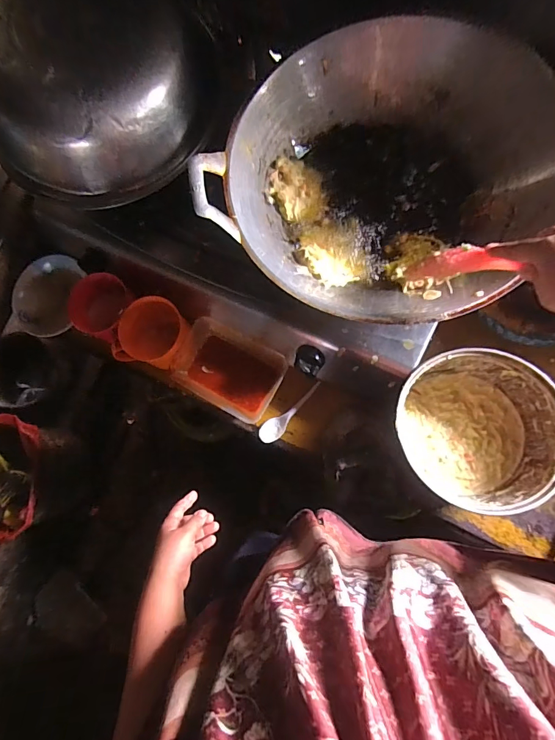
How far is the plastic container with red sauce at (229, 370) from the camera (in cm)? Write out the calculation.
Edge pixels: (183, 344), (275, 393)
True size across the line of sight ≈ 17.6 cm
Size in pixels = √((275 - 183)² + (393 - 344)²) = 104 px
Focal length ≈ 400 px
Depth = focal length · true size / size in pixels = 400 · 17.6 / 104 = 67.7 cm
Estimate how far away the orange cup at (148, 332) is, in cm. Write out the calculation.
Edge pixels: (154, 295), (154, 367)
True size across the line of sight ≈ 12.2 cm
Size in pixels = 367 - 295 = 72 px
Depth = focal length · true size / size in pixels = 400 · 12.2 / 72 = 67.8 cm
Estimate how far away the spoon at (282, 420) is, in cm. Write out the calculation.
Edge pixels: (257, 433), (319, 384)
True size across the line of sight ≈ 13.2 cm
Size in pixels = √((319 - 257)² + (433 - 384)²) = 79 px
Depth = focal length · true size / size in pixels = 400 · 13.2 / 79 = 66.8 cm
